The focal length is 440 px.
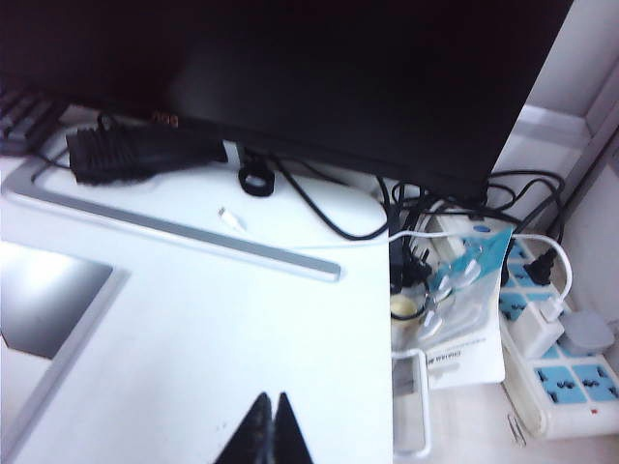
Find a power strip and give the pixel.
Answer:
[566, 378]

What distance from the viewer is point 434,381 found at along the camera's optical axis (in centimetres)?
34.9

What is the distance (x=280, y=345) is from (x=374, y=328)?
0.08m

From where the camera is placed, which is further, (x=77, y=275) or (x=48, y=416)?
(x=77, y=275)

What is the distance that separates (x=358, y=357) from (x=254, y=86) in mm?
221

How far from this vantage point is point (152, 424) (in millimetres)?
270

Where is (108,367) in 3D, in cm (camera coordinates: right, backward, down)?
(-13.6, -29.3, 9.1)

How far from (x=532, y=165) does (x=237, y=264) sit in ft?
1.27

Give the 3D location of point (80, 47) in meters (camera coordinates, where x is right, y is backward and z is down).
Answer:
(-0.182, -0.344, -0.142)

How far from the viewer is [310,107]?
341 mm

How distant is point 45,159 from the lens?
0.43 m

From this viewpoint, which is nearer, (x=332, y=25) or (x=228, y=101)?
(x=332, y=25)

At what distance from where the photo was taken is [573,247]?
1.763 ft

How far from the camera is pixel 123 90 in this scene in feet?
1.19

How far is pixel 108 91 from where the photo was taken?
36.7cm

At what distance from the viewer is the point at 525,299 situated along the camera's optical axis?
44.6 cm

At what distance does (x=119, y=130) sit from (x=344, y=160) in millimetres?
237
